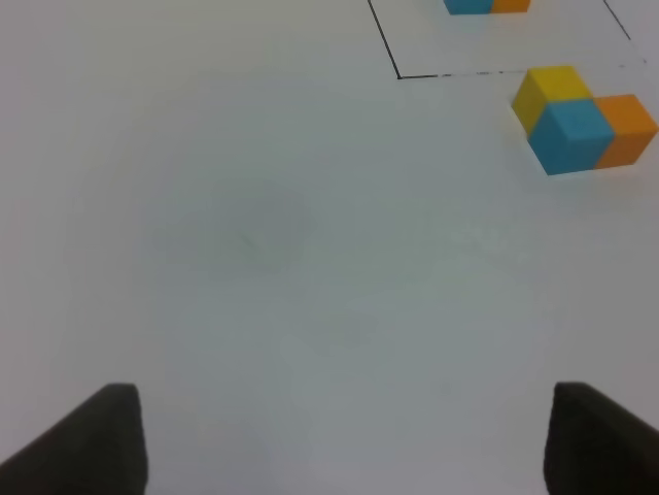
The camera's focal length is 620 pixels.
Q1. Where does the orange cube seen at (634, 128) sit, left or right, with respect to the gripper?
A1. right

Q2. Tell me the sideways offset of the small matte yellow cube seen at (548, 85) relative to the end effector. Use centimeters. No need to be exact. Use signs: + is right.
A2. +16

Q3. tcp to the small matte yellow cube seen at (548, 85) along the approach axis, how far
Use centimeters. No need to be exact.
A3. 39

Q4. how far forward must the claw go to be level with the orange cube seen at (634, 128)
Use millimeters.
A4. 355

